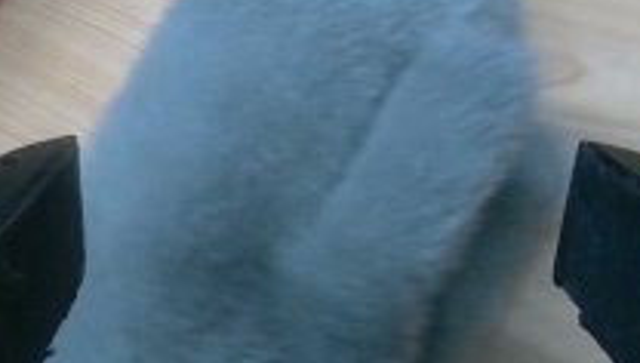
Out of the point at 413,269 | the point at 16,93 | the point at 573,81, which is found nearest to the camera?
the point at 413,269

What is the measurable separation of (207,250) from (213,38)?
0.055 metres

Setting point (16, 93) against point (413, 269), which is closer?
point (413, 269)

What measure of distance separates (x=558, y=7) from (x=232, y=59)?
0.112m

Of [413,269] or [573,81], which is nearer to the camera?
[413,269]

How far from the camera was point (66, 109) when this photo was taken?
23.4cm

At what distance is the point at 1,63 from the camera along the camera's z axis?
24.9 centimetres

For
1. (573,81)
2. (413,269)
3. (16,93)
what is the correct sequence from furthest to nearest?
1. (16,93)
2. (573,81)
3. (413,269)

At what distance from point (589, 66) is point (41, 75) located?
0.189 metres

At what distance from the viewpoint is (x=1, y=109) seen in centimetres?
24.0

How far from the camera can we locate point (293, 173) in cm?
15.6

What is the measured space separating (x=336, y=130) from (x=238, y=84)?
0.027 m

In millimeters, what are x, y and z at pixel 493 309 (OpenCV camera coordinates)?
(45, 33, 182)

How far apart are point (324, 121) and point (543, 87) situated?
0.082 m

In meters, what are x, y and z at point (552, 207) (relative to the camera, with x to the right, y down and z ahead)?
(0.063, 0.007, 0.191)

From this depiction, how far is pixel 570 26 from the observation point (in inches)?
8.39

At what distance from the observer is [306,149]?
0.515 ft

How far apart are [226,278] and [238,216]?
0.56 inches

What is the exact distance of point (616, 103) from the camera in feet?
0.656

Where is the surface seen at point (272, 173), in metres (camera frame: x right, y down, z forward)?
(-0.011, -0.002, 0.155)

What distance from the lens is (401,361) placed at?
0.140m

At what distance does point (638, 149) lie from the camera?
19.3 cm
